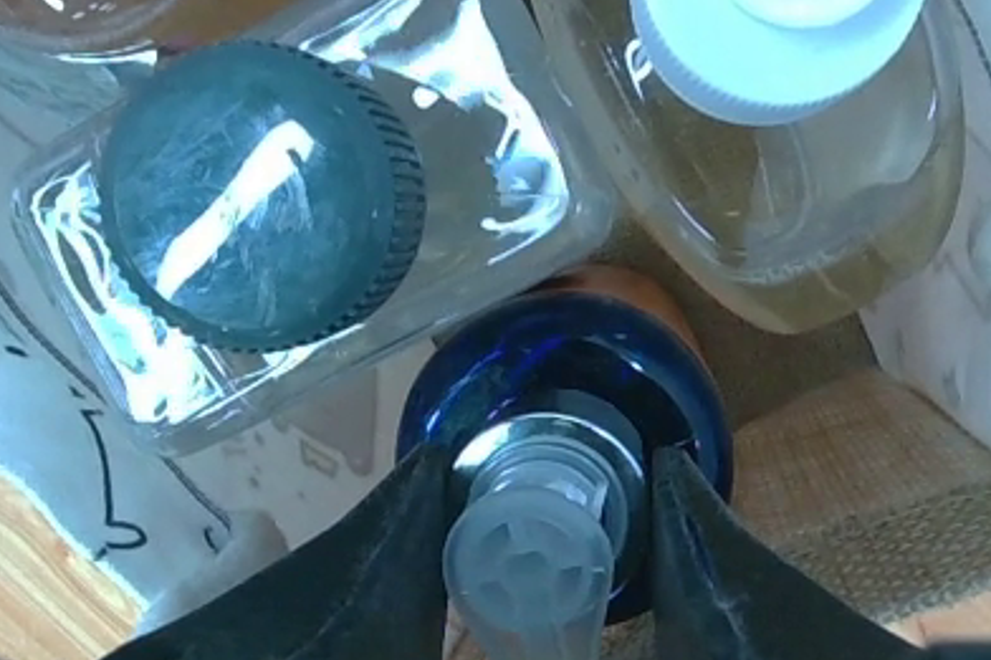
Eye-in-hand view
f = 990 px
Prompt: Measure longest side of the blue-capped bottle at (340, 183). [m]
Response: Approx. 0.070 meters

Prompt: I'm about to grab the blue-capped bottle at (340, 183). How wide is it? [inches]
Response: Approx. 1.6 inches

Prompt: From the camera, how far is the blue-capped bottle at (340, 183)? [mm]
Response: Approx. 108 millimeters

